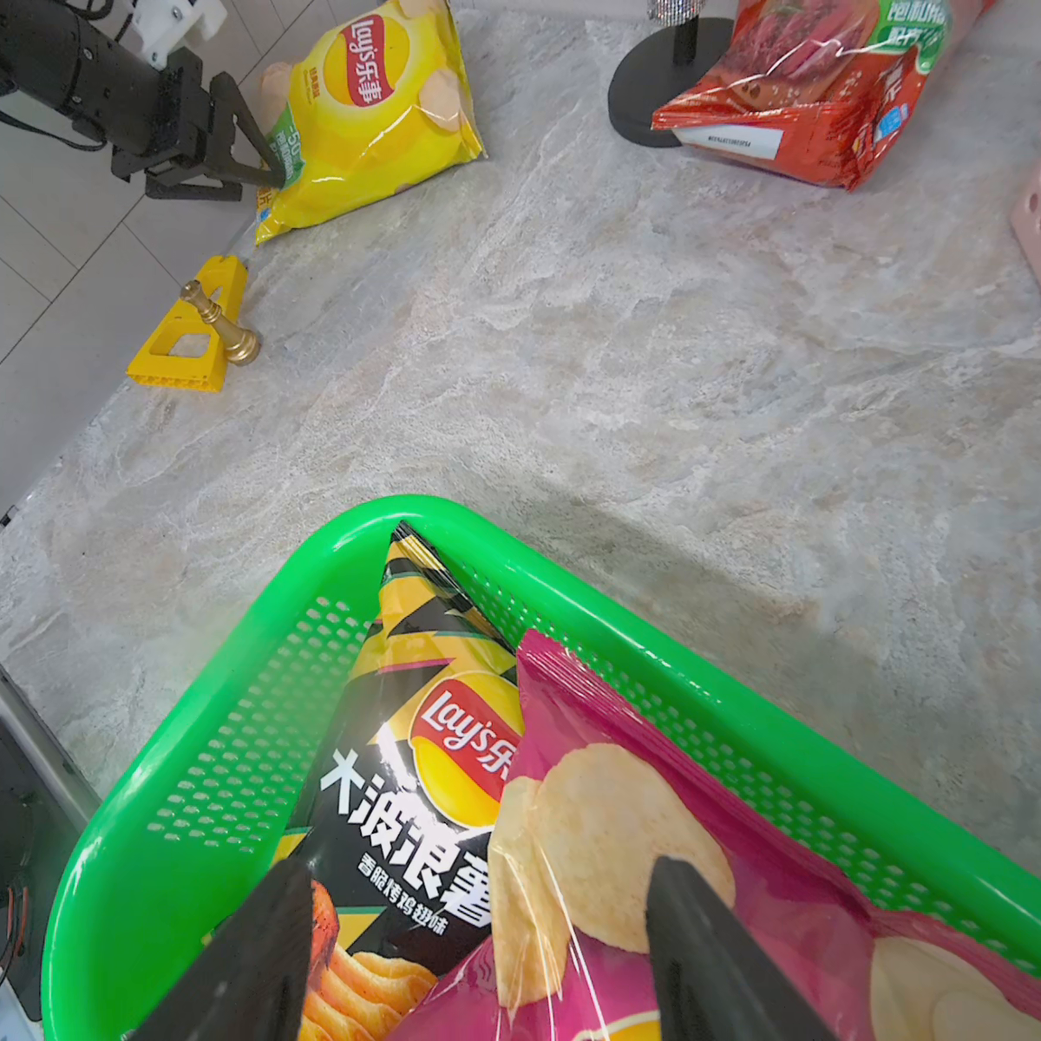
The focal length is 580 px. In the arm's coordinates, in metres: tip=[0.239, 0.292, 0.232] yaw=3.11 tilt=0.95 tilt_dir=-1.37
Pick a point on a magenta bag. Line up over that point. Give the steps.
Magenta bag: at (894, 978)
Where the gripper would land: (569, 871)
Error right in the picture ≈ 0.081 m
Error up in the picture ≈ -0.021 m
Picture right, in the arm's axes = (cos(yaw), sin(yaw)) = (cos(3.11), sin(3.11)) = (-1.000, 0.032)
Picture up, in the arm's axes = (-sin(yaw), cos(yaw)) = (-0.032, -1.000)
Move = error right × picture right + error up × picture up = 0.081 × (-1.000, 0.032) + (-0.021) × (-0.032, -1.000) = (-0.080, 0.024) m
New position = tip + move = (0.239, 0.292) + (-0.080, 0.024) = (0.159, 0.316) m
Length of the move = √((-0.080)² + 0.024²) = 0.084 m
Lined up to begin with (within 0.02 m)? 0.084 ≥ 0.02, so no
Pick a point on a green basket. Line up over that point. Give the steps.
Green basket: at (171, 858)
Where the gripper would land: (569, 871)
Error right in the picture ≈ -0.205 m
Error up in the picture ≈ 0.001 m
Picture right, in the arm's axes = (cos(yaw), sin(yaw)) = (cos(3.11), sin(3.11)) = (-1.000, 0.032)
Picture up, in the arm's axes = (-sin(yaw), cos(yaw)) = (-0.032, -1.000)
Move = error right × picture right + error up × picture up = -0.205 × (-1.000, 0.032) + 0.001 × (-0.032, -1.000) = (0.205, -0.008) m
New position = tip + move = (0.239, 0.292) + (0.205, -0.008) = (0.444, 0.284) m
Length of the move = √(0.205² + (-0.008)²) = 0.205 m
Lined up to begin with (within 0.02 m)? 0.205 ≥ 0.02, so no
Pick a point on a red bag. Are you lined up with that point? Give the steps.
Red bag: at (808, 99)
Where the gripper would land: (569, 871)
Error right in the picture ≈ 0.149 m
Error up in the picture ≈ 0.369 m
Picture right, in the arm's axes = (cos(yaw), sin(yaw)) = (cos(3.11), sin(3.11)) = (-1.000, 0.032)
Picture up, in the arm's axes = (-sin(yaw), cos(yaw)) = (-0.032, -1.000)
Move = error right × picture right + error up × picture up = 0.149 × (-1.000, 0.032) + 0.369 × (-0.032, -1.000) = (-0.161, -0.364) m
New position = tip + move = (0.239, 0.292) + (-0.161, -0.364) = (0.078, -0.072) m
Length of the move = √((-0.161)² + (-0.364)²) = 0.398 m
Lined up (within 0.02 m)? 0.398 ≥ 0.02, so no
